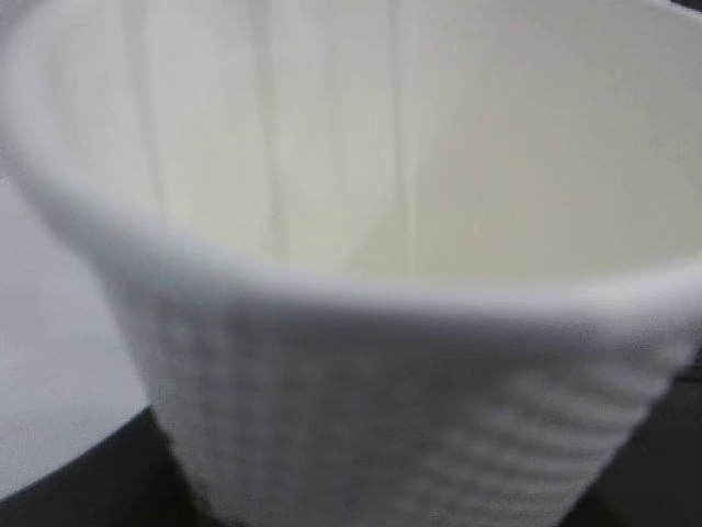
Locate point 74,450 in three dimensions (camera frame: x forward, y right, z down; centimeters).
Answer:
(36.9, -18.7, 13.9)

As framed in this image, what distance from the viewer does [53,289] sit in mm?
518

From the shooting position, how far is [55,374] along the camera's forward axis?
1.398ft

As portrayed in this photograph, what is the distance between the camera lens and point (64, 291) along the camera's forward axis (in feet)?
1.691

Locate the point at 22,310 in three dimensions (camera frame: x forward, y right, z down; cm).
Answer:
(49.1, -29.6, 5.8)

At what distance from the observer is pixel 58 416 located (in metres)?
0.393

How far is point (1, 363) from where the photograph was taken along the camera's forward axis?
43.5 centimetres

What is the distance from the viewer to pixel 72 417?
39.2 cm

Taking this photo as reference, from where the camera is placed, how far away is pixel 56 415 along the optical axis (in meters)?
0.394

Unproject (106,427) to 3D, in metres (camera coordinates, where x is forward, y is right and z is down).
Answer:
(0.385, -0.172, 0.128)

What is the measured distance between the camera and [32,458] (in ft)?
1.193

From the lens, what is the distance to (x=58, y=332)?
467 mm
